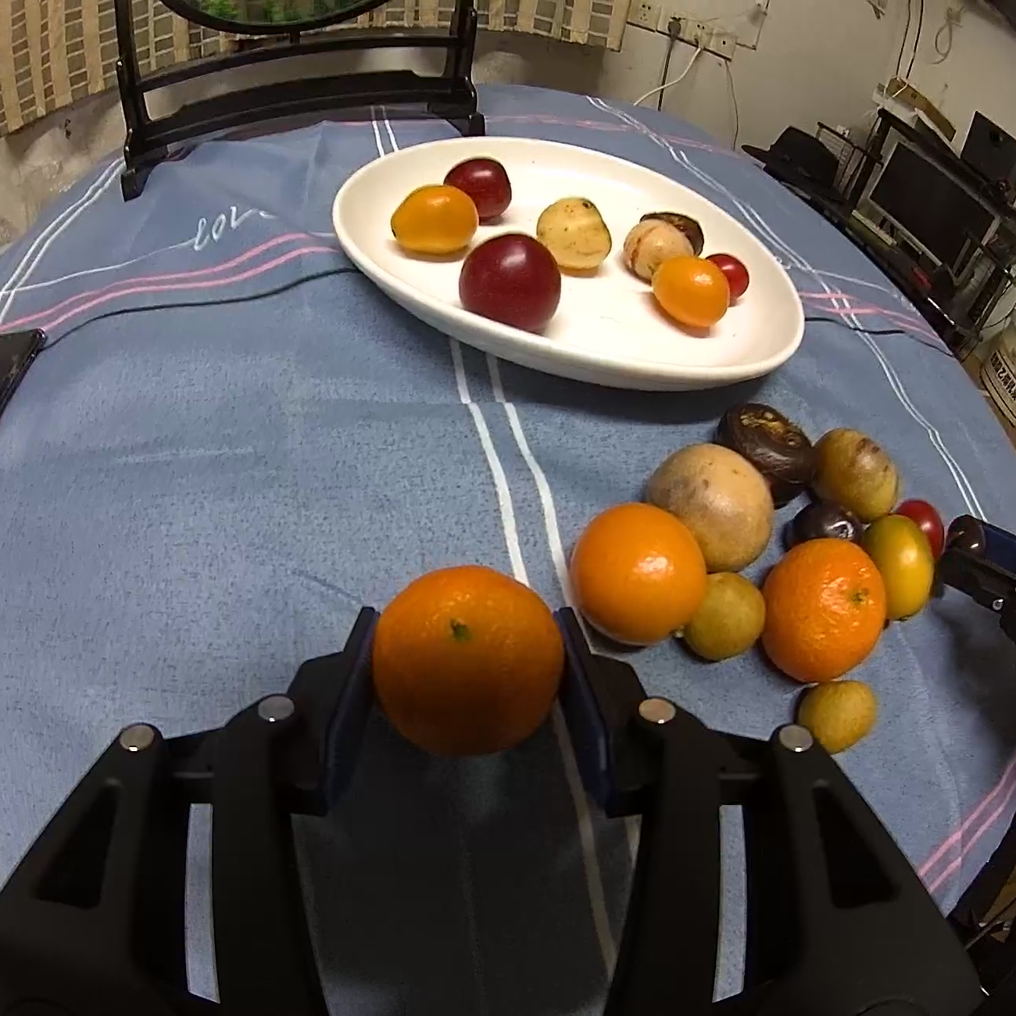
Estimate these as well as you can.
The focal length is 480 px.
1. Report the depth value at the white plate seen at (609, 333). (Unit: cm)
approx. 20.2 centimetres
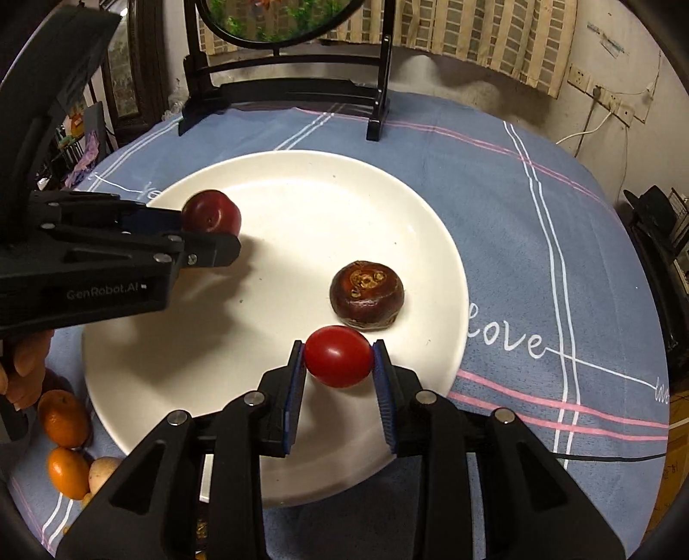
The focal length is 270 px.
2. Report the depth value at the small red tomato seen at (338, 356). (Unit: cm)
approx. 10.3 centimetres
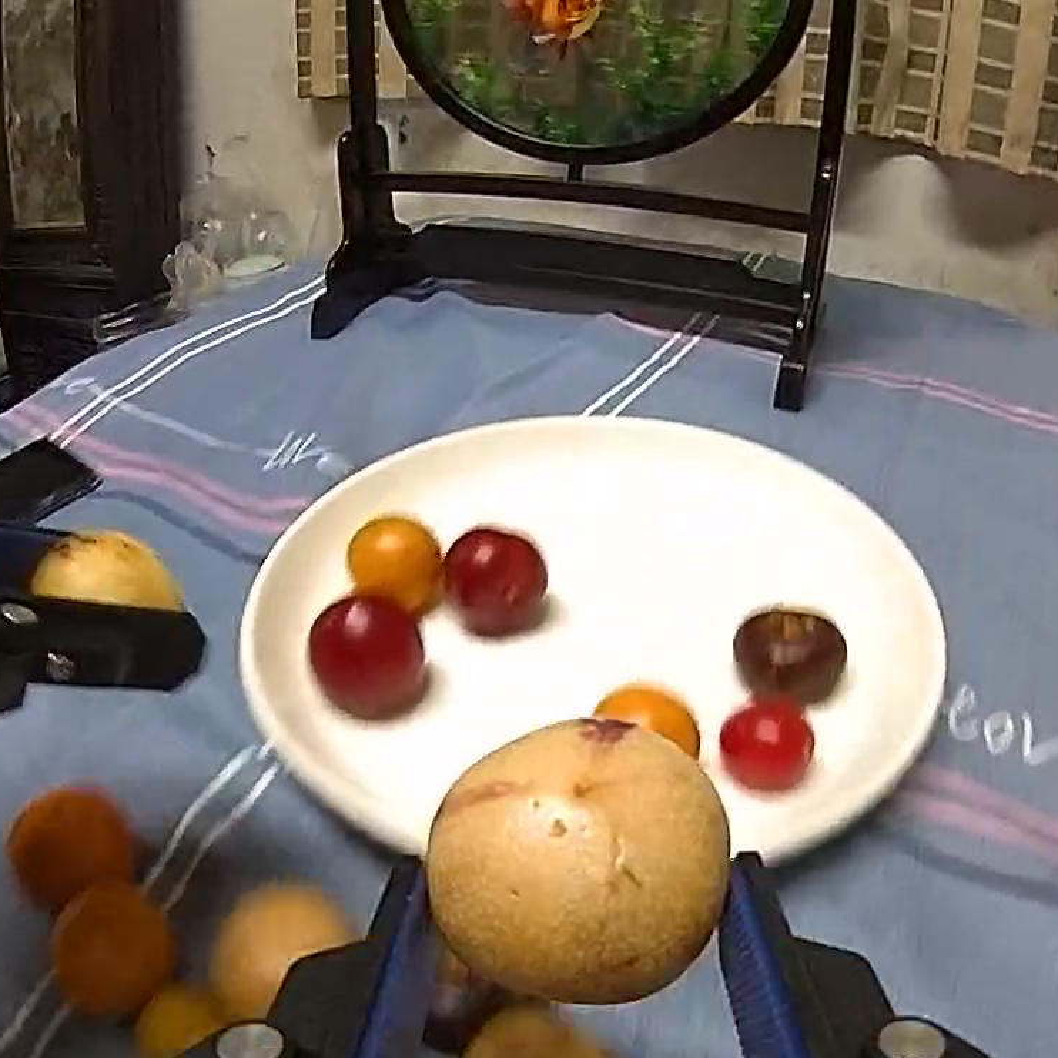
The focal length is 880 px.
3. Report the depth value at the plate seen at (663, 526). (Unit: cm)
approx. 39.0 centimetres
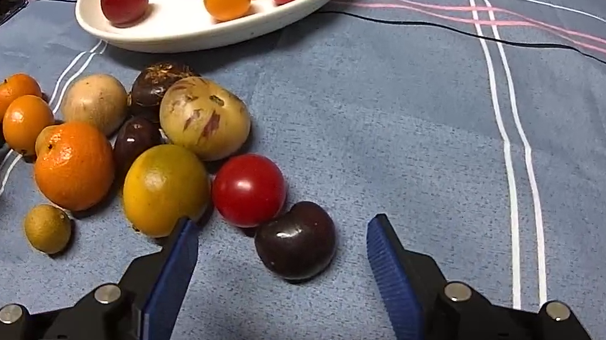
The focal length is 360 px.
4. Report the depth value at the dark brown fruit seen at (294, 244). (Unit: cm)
approx. 12.9 centimetres
